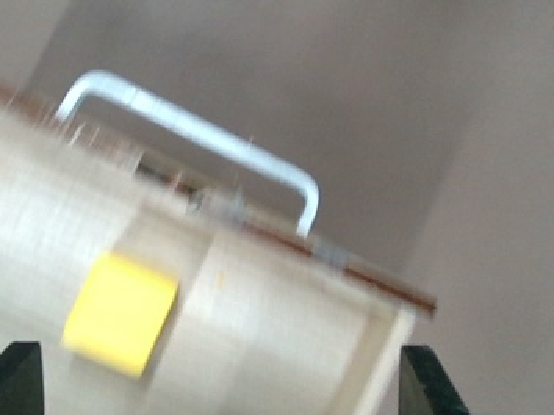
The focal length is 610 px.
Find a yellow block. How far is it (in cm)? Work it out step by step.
Pixel: (122, 306)
Edge pixels: (79, 295), (159, 330)
Span in pixels = √((159 − 79)² + (330 − 295)²) = 87 px
Real span ≈ 5.3 cm
Distance from the camera = focal length × real span / span in pixels = 610 × 5.3 / 87 = 37.2 cm
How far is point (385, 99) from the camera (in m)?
0.521
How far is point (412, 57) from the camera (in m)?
0.523
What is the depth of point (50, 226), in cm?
38.0
